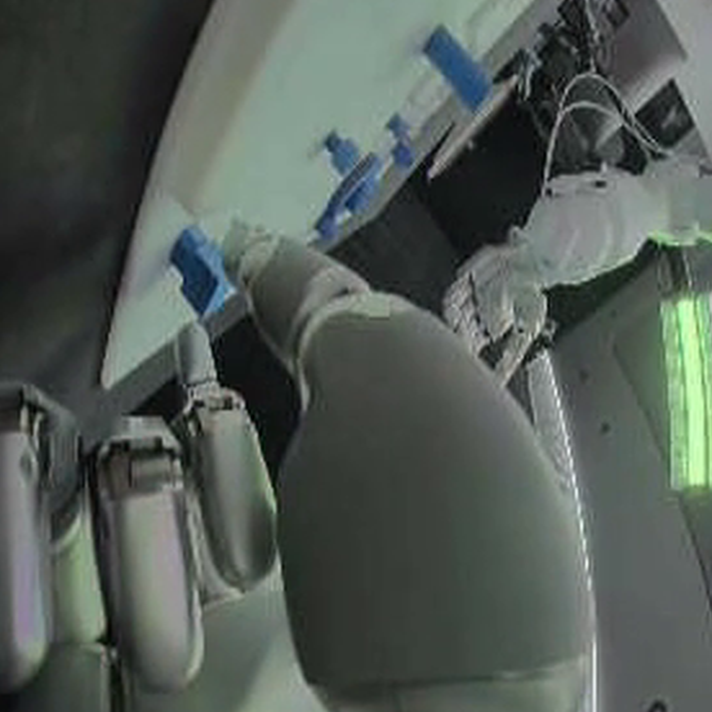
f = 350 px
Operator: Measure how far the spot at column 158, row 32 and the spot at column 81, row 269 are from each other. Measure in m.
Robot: 0.069
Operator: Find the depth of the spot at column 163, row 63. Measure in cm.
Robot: 7.0
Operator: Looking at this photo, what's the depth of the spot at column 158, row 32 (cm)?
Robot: 6.2
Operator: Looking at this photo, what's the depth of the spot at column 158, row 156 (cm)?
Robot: 9.0
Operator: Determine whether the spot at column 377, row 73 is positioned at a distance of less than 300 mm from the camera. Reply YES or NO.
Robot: YES
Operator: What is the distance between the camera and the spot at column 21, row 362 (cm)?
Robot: 8.7
